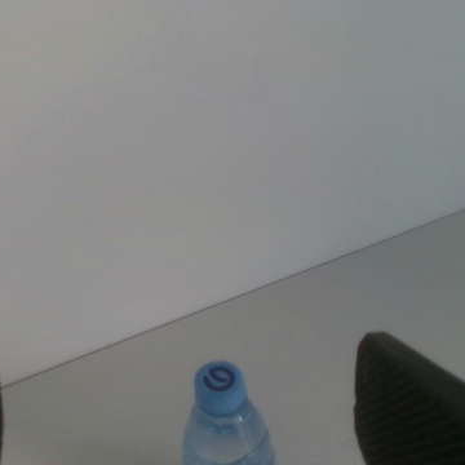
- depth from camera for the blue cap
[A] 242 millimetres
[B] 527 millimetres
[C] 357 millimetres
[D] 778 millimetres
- C
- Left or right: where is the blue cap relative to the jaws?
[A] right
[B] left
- A
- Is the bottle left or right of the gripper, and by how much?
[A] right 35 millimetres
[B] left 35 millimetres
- A
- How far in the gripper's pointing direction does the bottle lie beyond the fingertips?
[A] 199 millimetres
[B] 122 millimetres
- A
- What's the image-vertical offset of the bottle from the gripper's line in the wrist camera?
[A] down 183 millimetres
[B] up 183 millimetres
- A
